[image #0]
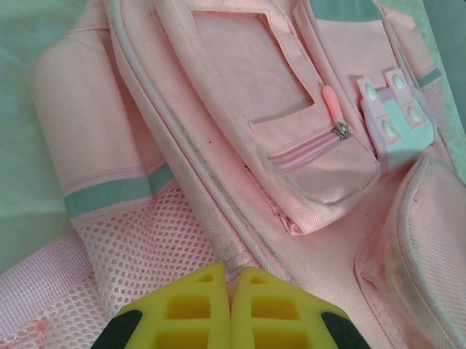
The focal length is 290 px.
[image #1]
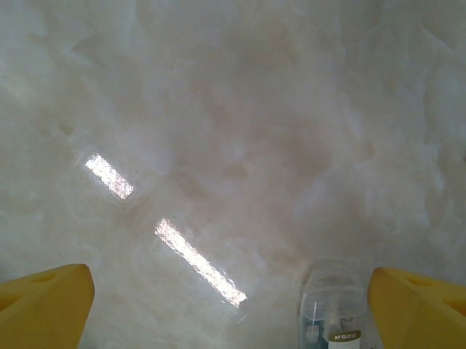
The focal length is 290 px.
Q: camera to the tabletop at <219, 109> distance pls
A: ~15.6 cm
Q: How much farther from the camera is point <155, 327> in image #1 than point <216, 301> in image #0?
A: 13.0 cm
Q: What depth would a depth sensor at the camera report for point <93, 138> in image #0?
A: ~12.8 cm
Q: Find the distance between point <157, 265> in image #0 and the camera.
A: ~12.8 cm
